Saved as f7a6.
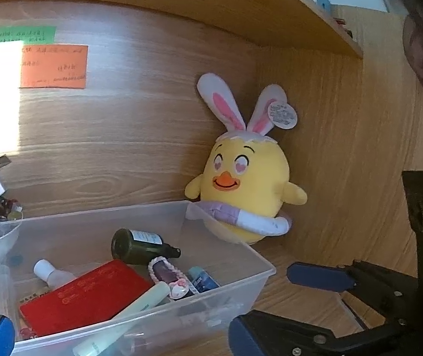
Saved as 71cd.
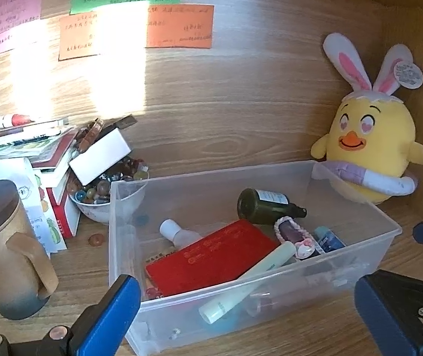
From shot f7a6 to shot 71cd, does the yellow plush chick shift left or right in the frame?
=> right
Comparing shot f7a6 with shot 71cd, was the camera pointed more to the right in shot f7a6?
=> yes
